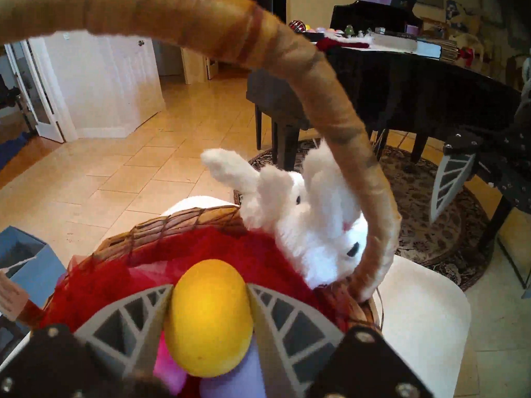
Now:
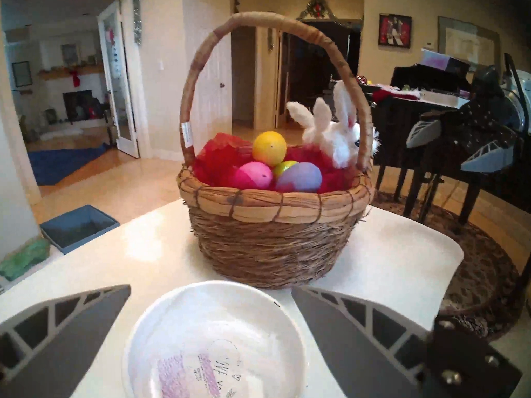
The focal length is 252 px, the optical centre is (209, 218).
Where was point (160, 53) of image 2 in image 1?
hidden
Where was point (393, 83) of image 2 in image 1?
[333, 24]
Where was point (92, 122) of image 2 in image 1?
[6, 110]
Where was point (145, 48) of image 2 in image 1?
hidden
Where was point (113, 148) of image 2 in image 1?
[35, 136]
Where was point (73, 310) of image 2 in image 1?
on the gripper
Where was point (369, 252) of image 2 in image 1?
hidden
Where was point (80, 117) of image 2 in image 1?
out of view
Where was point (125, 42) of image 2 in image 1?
hidden
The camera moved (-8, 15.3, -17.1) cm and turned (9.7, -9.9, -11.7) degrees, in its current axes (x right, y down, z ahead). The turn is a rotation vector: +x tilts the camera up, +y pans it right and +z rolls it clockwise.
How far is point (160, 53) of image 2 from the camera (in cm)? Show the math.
In image 1: hidden, so can't triangulate
Estimated depth ≈ 278.2 cm
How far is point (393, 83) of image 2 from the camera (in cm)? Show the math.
In image 1: (333, 24)
Lens distortion: too large to triangulate
Estimated depth ≈ 119.0 cm
